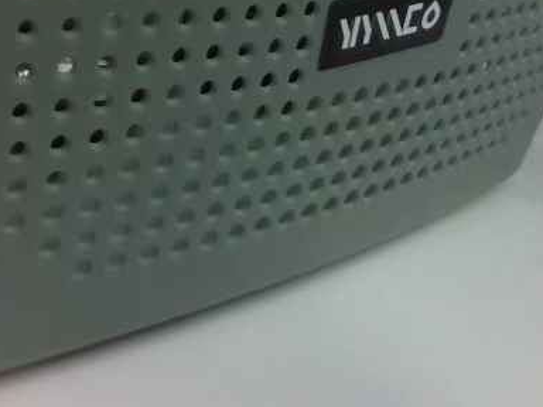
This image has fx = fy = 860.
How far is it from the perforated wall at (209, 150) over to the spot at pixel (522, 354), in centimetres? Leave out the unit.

14.6

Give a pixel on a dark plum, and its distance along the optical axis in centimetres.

not in this picture

